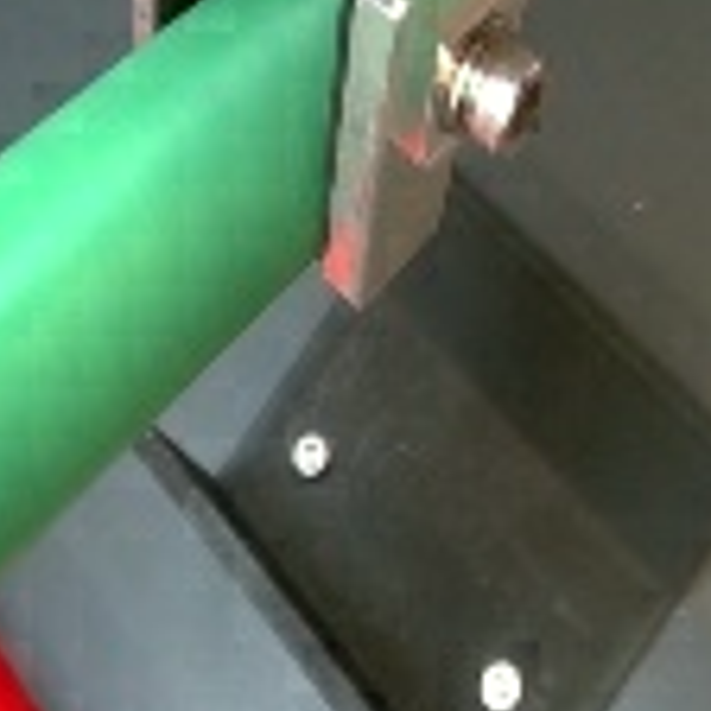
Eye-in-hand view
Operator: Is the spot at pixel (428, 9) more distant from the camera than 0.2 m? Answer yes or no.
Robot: no
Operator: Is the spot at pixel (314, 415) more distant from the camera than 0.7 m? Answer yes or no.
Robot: no
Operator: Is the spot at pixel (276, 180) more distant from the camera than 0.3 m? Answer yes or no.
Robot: no
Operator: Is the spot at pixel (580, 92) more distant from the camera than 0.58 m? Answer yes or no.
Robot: no
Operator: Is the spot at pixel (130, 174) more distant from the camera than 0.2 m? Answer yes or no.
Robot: no
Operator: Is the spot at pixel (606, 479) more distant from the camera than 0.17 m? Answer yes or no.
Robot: yes
